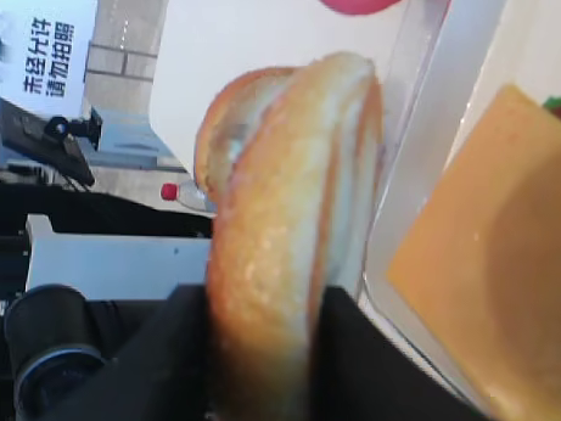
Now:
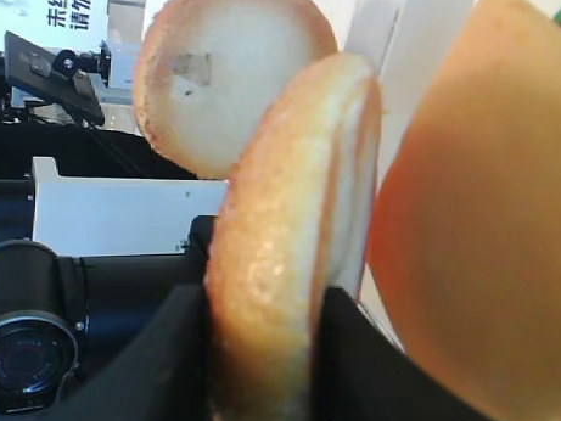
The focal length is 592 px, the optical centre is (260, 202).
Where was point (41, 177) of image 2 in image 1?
[37, 233]
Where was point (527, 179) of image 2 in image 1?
[535, 213]
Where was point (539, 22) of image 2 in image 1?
[537, 110]
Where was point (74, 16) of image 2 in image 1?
[51, 83]
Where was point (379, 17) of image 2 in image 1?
[395, 100]
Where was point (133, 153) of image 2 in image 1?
[119, 214]
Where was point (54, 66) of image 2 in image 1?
[46, 130]
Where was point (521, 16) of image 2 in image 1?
[525, 106]
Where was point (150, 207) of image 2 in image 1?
[139, 265]
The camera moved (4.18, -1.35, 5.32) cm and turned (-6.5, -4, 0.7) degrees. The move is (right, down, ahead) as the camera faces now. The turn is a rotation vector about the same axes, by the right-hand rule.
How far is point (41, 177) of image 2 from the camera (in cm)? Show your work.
In image 1: (37, 233)
Lens distortion: small
Without the rotation = (37, 233) rotated by (6.5, 4, -0.7) degrees = (83, 168)
Disparity in x = 83 - 41 = 42 px
Pixels from centre = 83 - 260 = -177 px
Depth = (focal length × move right - pixels from centre × move ahead) / disparity = (592 × 4.18 - (-177) × 5.32) / 42 = (2474.56 - (-941.64)) / 42 = 3416.2 / 42 = 81.3 cm
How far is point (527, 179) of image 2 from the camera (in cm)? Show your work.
In image 1: (535, 213)
Lens distortion: small
Without the rotation = (535, 213) rotated by (6.5, 4, -0.7) degrees = (588, 141)
Disparity in x = 588 - 527 = 61 px
Pixels from centre = 588 - 260 = 328 px
Depth = (focal length × move right - pixels from centre × move ahead) / disparity = (592 × 4.18 - 328 × 5.32) / 61 = (2474.56 - 1744.96) / 61 = 729.6 / 61 = 12.0 cm
